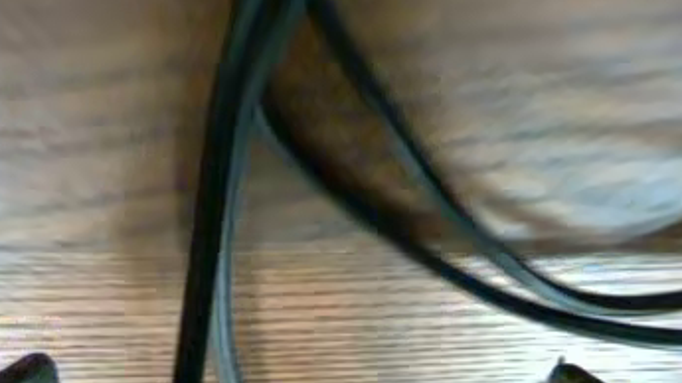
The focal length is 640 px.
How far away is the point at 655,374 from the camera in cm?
13.0

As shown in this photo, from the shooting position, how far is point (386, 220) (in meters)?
0.11

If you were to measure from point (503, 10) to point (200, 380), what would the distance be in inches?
3.24

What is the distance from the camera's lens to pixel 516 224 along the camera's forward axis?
109 mm

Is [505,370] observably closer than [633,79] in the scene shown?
No

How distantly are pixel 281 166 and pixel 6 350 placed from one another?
0.06 m

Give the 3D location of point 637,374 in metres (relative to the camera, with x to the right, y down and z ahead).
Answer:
(0.058, 0.036, 0.129)

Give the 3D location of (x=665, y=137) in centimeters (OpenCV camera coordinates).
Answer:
(5.2, -0.9, 10.4)

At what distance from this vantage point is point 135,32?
0.286 feet

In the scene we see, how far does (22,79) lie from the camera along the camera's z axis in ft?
0.29

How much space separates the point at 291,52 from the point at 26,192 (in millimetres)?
46

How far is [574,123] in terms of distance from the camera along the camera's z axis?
10.1 cm

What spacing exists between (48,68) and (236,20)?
2.7cm

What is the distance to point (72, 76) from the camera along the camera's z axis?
0.09 metres

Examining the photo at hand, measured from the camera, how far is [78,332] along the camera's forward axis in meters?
0.11

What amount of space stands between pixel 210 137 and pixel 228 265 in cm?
2.3

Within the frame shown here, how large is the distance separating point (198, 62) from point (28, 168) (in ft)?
0.10

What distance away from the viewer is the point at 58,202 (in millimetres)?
98

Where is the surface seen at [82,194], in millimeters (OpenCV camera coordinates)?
(-40, 0, 98)

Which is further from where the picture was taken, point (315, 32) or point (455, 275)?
point (455, 275)
